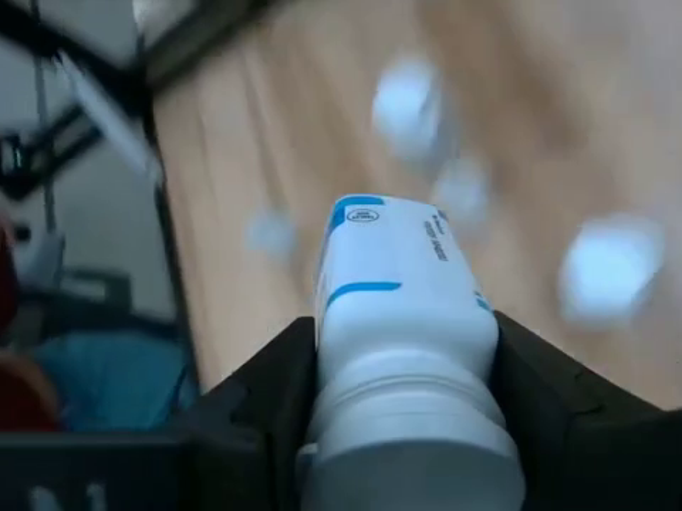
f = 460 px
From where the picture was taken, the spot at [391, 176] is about 39.5 centimetres away.
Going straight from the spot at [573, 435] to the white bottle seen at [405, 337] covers 3.1 centimetres.
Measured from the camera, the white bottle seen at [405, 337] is 8.3 centimetres away.
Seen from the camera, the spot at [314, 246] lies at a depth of 41.9 centimetres.
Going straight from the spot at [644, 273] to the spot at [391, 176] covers 21.3 centimetres.
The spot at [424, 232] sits 11.3 centimetres from the camera.
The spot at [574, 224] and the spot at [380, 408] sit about 30.0 centimetres from each other.
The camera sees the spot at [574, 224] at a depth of 32.2 centimetres.
